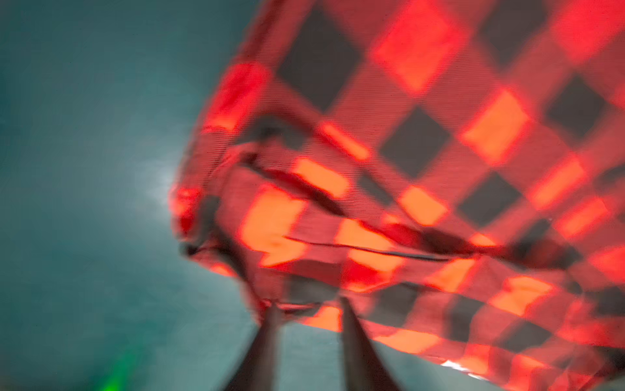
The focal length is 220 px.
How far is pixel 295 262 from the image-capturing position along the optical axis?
16.6 cm

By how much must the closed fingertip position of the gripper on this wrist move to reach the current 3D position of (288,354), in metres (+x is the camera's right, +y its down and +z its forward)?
(-0.021, 0.106, 0.129)

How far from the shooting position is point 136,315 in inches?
7.03

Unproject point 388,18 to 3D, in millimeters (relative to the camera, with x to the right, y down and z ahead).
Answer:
(43, -87, 119)

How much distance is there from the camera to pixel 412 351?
221 mm

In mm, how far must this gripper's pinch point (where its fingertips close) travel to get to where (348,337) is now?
25

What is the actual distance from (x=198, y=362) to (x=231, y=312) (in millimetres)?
68

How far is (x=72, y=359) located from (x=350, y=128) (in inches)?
11.42

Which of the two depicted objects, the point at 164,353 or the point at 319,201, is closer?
the point at 319,201

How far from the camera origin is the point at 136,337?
0.612 feet

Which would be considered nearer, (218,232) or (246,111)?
(246,111)

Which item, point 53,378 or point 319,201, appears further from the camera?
point 53,378

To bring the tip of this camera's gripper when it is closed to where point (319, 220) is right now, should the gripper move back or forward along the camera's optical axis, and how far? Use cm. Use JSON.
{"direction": "forward", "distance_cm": 5.9}

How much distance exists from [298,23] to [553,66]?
164 millimetres

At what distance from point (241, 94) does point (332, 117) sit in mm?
55

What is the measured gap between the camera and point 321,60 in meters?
0.12

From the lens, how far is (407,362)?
0.852ft

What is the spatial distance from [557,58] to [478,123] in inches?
2.19

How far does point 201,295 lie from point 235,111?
0.466 feet

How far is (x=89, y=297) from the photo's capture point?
0.17 meters

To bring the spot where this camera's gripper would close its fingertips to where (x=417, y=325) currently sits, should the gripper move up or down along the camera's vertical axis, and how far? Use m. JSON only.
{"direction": "down", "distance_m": 0.068}

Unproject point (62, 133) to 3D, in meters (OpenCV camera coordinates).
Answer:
(-0.140, -0.030, 0.123)

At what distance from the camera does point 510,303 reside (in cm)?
21.9

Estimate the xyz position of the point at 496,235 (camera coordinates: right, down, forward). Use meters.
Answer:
(0.161, 0.037, 0.188)

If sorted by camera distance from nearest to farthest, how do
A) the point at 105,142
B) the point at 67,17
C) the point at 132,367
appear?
the point at 67,17 < the point at 105,142 < the point at 132,367

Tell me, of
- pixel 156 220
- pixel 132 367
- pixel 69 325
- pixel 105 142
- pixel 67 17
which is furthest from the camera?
pixel 132 367

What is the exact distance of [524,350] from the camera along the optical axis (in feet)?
0.83
